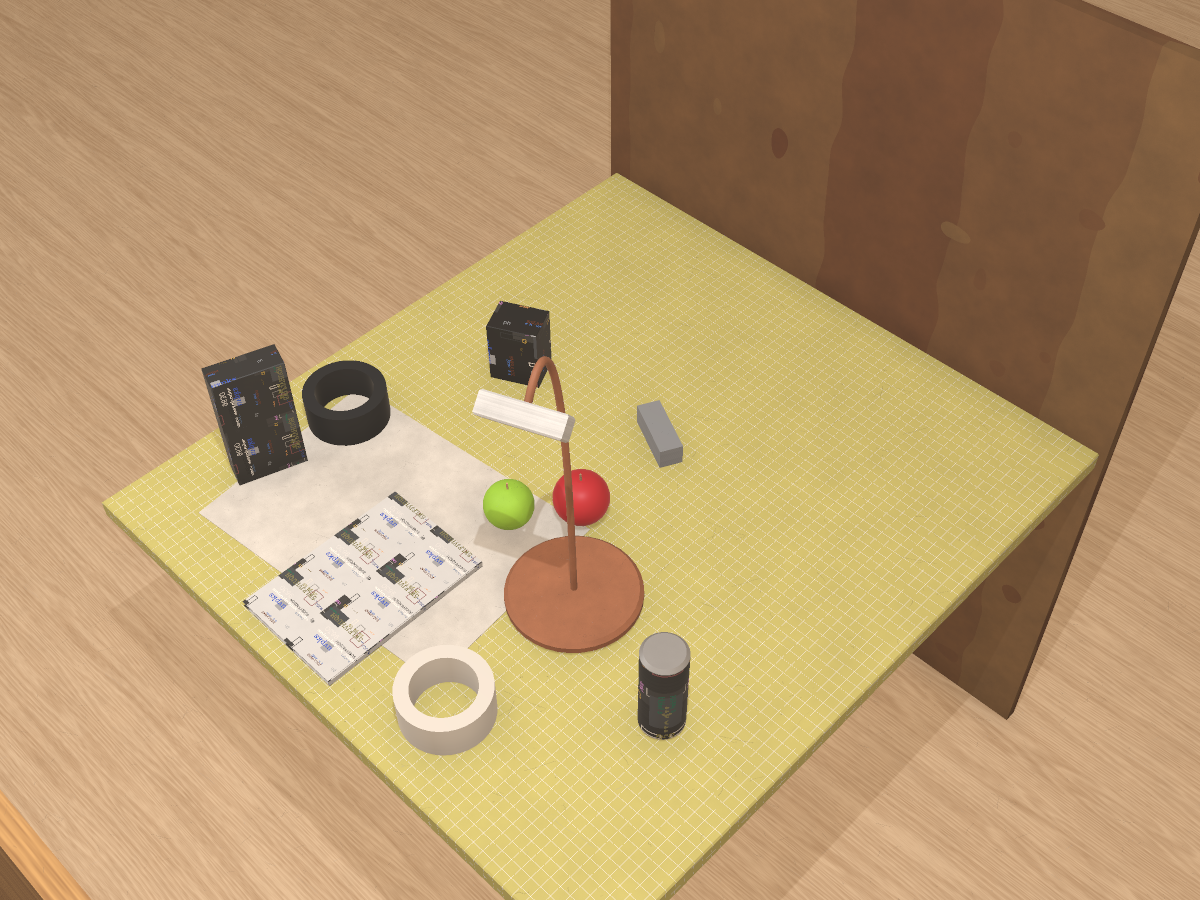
Find the distance between the box near (255, 413) and the camera. (Unit: m) Digits only.
1.7

How far is it from the book near (362, 587) over to the surface at (280, 215) (m)? Digits only.
1.7

At what distance from the camera does the book near (362, 587) appear (m)? Digits only.
1.7

The surface at (501, 583) is how far from the box near (255, 413) (m)? Digits only.
0.4

How far apart, point to point, are the surface at (571, 498) and the surface at (326, 401) (m)? Digits only.
0.5

what depth is the surface at (571, 498) at
(Unit: m) Digits only.
1.5

The surface at (297, 705) is how far from the surface at (419, 627) (m)? Digits only.
0.7

